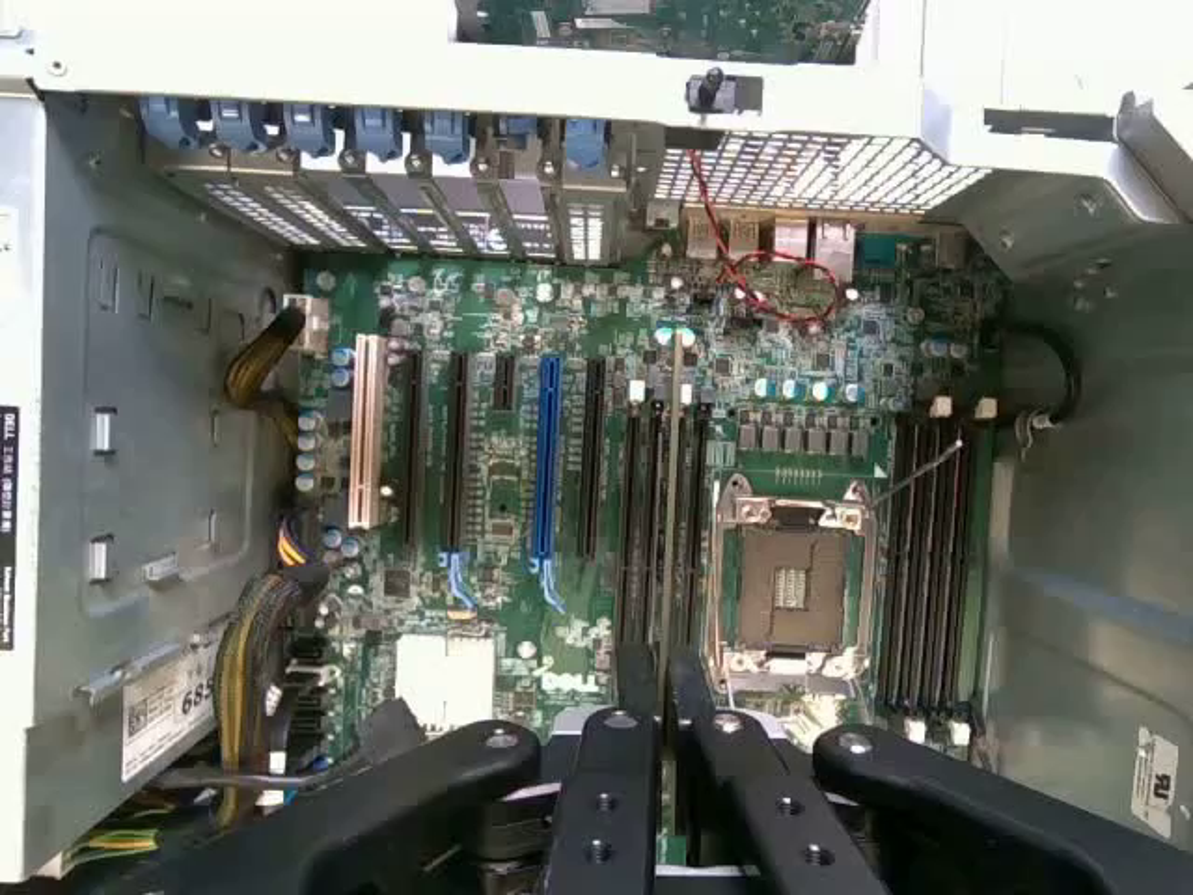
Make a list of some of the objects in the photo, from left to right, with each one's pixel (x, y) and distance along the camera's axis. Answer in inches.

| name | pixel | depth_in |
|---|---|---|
| black cable | [194, 776] | 10.1 |
| black yellow cable bundle | [246, 373] | 10.4 |
| black yellow cable bundle | [248, 653] | 10.0 |
| green motherboard | [560, 444] | 13.2 |
| thin red wire | [729, 271] | 13.0 |
| black cable | [1054, 340] | 11.5 |

